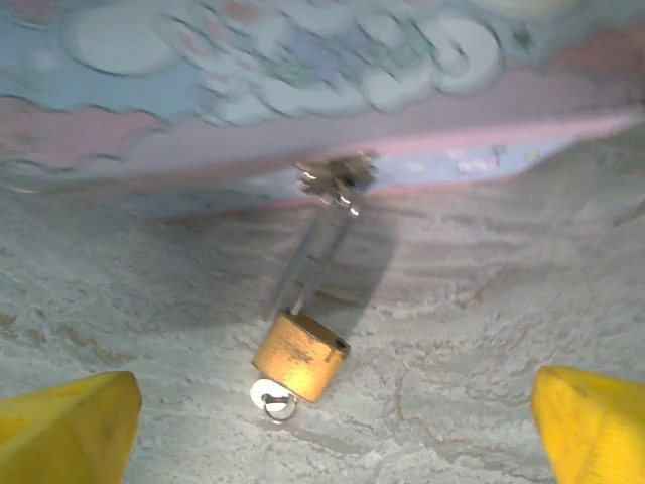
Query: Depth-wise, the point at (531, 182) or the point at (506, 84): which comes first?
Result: Looks like the point at (506, 84).
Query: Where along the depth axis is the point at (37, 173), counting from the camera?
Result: Estimated at 10.0 cm.
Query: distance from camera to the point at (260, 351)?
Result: Depth: 15.1 cm.
